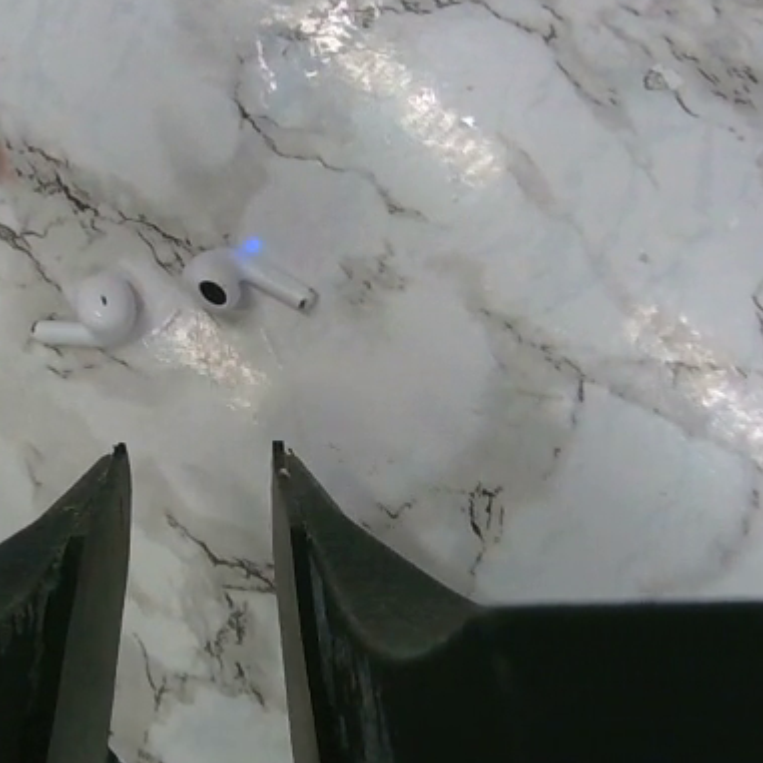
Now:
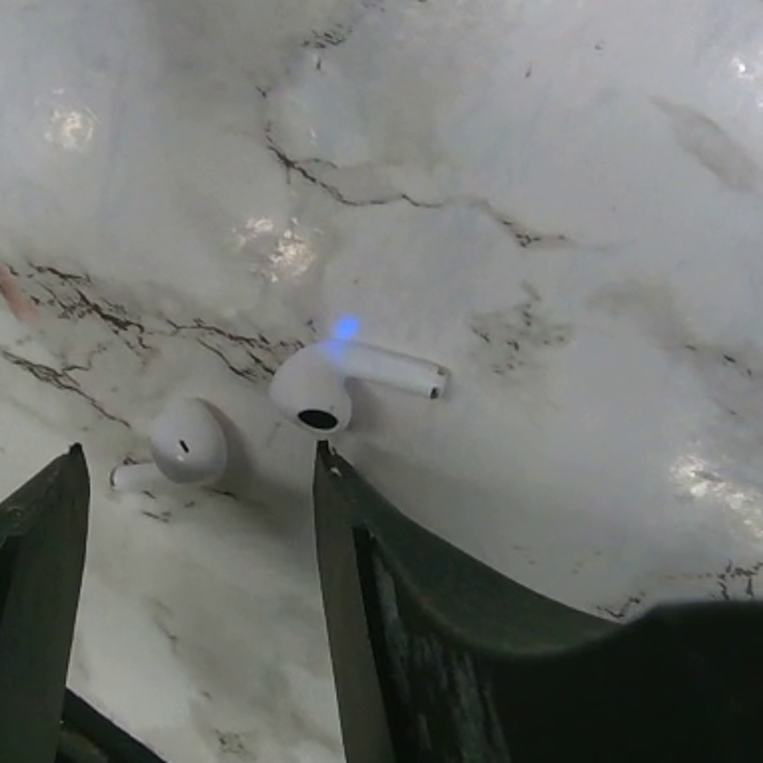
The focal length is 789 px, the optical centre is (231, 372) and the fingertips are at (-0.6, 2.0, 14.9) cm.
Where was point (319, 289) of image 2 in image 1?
[240, 212]
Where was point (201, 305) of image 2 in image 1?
[148, 204]
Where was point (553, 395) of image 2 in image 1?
[386, 328]
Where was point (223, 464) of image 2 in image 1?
[126, 334]
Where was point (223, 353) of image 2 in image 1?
[153, 246]
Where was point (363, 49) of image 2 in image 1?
[317, 48]
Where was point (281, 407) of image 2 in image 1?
[185, 296]
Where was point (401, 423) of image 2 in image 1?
[272, 325]
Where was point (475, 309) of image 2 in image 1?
[347, 252]
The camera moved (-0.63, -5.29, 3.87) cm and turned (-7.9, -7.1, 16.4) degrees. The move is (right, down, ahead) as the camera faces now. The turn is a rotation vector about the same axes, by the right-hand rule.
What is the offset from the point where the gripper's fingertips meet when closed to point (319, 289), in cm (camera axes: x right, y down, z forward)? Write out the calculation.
Match in image 1: (240, 212)
Lens distortion: small
Corrected for the turn = (240, 212) rotated by (7.9, 7.1, -16.4) degrees = (276, 85)
Disparity in y = 85 - 289 = -204 px
Pixels from centre = 85 - 372 = -287 px
Depth = (focal length * move down - pixels from centre * move ahead) / disparity = (789 * (-5.29) - (-287) * 3.87) / (-204) = (-4173.81 - (-1110.69)) / (-204) = -3063.12 / (-204) = 15.0 cm
Right of the camera = (x - centre x) * depth / focal length = (319 - 231) * 15.0 / 789 = 1.7 cm
Down from the camera = (y - centre y) * depth / focal length = (289 - 372) * 15.0 / 789 = -1.6 cm
From the fingertips = (right, down, depth) - fingertips = (1.7, -1.6, 15.0) - (-0.6, 2.0, 14.9) = (2.3, -3.6, 0.1) cm
Between the fingers? no
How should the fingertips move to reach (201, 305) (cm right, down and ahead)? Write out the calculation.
Match in image 1: (148, 204)
Lens distortion: small
Corrected for the turn = (148, 204) rotated by (7.9, 7.1, -16.4) degrees = (183, 107)
Disparity in y = 107 - 305 = -198 px
Pixels from centre = 107 - 372 = -265 px
Depth = (focal length * move down - pixels from centre * move ahead) / disparity = (789 * (-5.29) - (-265) * 3.87) / (-198) = (-4173.81 - (-1025.55)) / (-198) = -3148.26 / (-198) = 15.9 cm
Right of the camera = (x - centre x) * depth / focal length = (201 - 231) * 15.9 / 789 = -0.6 cm
Down from the camera = (y - centre y) * depth / focal length = (305 - 372) * 15.9 / 789 = -1.4 cm
From the fingertips = (right, down, depth) - fingertips = (-0.6, -1.4, 15.9) - (-0.6, 2.0, 14.9) = (0.0, -3.4, 1.0) cm
Between the fingers? no
